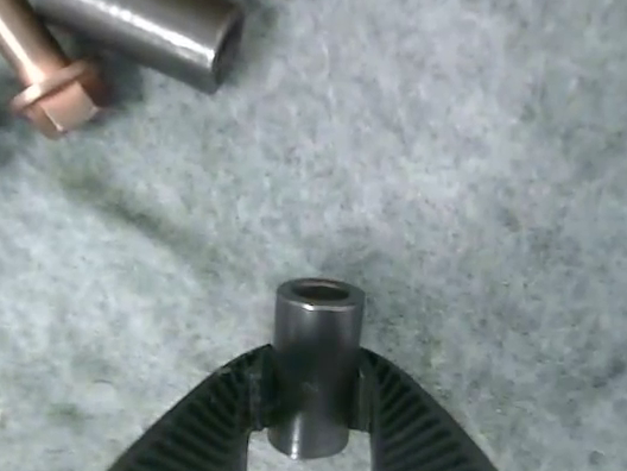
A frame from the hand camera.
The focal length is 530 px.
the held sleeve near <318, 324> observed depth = 4.2 in.
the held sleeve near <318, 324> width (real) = 0.7 in.
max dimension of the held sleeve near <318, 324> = 1.5 in.
